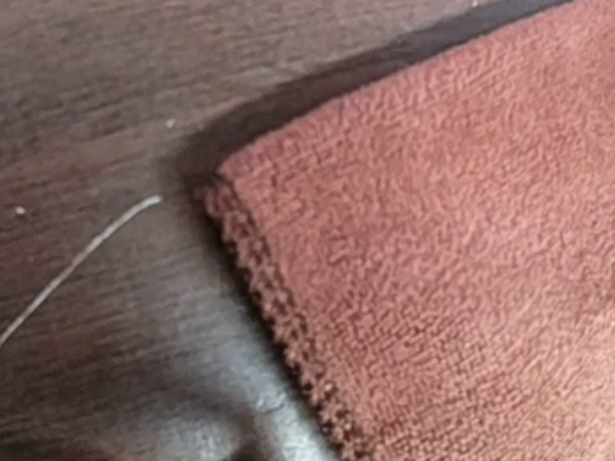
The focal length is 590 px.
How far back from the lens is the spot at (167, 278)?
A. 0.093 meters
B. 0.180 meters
A
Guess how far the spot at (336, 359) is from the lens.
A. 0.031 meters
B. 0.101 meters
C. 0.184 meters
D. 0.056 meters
B
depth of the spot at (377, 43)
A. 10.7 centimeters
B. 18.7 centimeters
A
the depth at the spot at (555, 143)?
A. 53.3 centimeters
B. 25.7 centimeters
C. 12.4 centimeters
C
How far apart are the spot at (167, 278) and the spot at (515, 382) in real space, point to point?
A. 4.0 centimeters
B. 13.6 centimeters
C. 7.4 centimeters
C
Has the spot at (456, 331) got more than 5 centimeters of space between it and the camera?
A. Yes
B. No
A
